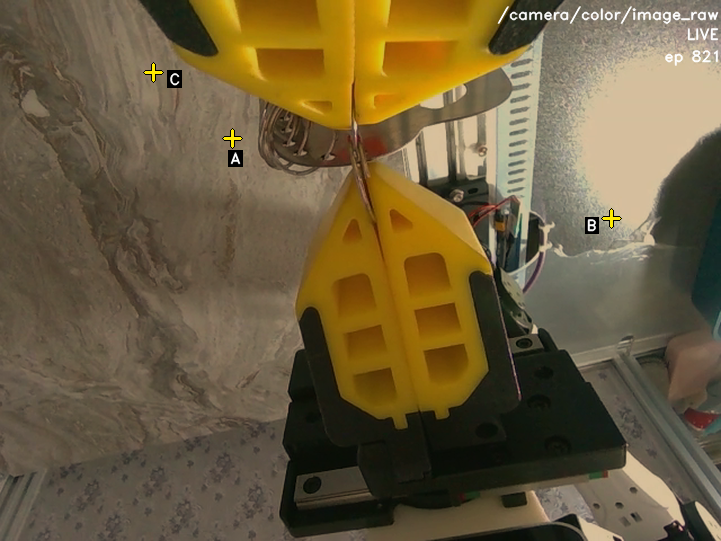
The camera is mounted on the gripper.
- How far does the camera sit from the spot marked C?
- 34.9 cm
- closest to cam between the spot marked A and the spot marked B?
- the spot marked A
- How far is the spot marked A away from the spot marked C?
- 7.8 cm
